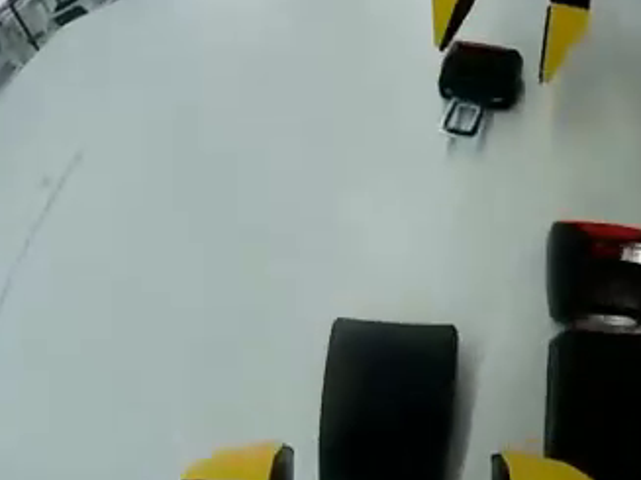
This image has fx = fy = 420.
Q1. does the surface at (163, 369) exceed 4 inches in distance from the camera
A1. yes

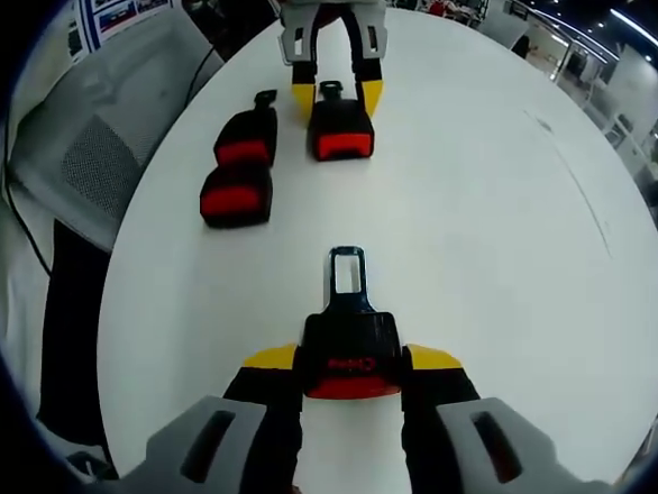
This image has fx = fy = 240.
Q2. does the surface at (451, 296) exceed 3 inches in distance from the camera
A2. yes

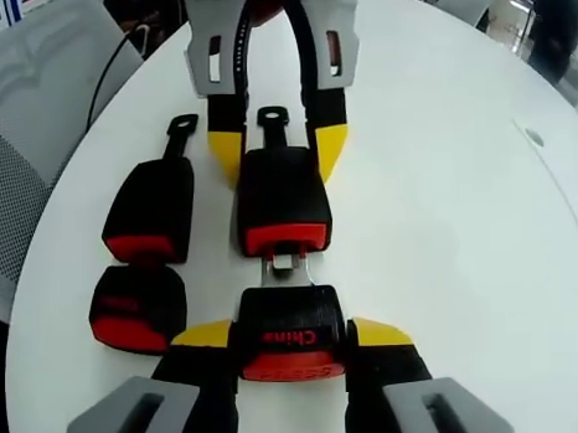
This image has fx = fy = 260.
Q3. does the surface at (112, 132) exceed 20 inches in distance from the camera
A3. no

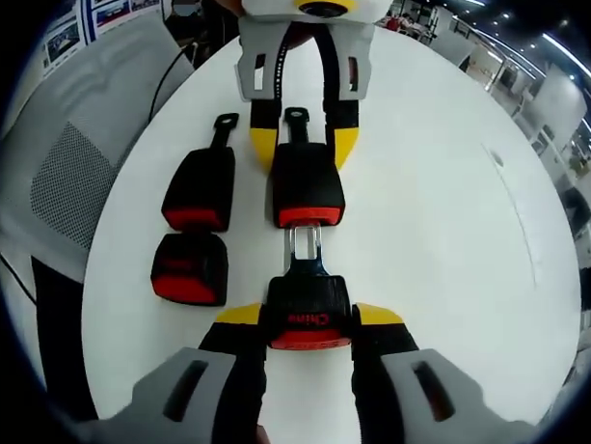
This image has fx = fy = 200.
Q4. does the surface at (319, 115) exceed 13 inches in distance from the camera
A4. no

